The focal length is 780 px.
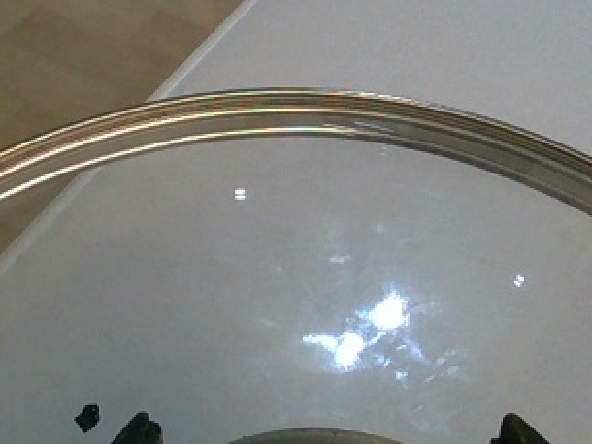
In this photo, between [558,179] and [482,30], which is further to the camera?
[482,30]

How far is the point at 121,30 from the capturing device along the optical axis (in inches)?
68.03

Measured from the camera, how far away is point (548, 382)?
0.351m

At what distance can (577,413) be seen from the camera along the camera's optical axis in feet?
1.136

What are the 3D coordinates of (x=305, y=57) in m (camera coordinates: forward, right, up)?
(0.509, 0.006, 0.106)

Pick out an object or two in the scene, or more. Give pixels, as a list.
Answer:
- glass lid [410,247]

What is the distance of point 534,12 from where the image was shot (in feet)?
1.787

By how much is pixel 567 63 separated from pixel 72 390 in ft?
1.209

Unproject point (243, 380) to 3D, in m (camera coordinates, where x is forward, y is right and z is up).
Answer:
(0.350, -0.024, -0.073)

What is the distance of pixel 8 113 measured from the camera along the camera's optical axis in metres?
1.554

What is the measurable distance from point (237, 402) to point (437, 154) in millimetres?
204

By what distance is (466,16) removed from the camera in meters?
0.540

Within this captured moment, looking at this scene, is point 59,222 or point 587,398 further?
point 59,222

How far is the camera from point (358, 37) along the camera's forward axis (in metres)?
0.523

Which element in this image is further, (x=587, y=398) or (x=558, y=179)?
(x=587, y=398)

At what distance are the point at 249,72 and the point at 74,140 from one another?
33.9 cm

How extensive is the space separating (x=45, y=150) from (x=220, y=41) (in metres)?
0.365

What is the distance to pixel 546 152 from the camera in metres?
0.174
